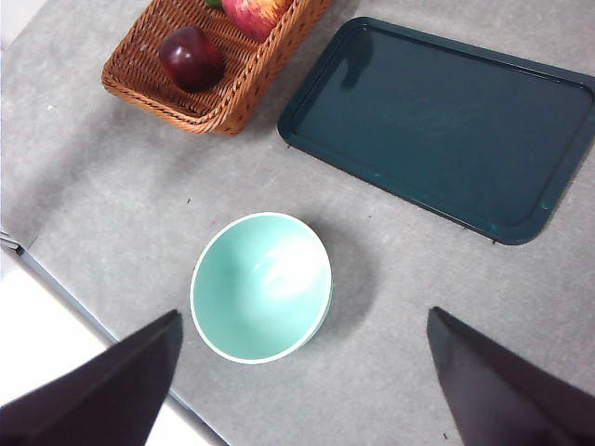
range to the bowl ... 0.39 metres.
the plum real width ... 0.06 metres.
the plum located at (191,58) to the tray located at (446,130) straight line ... 0.27 metres.
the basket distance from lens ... 0.40 metres.
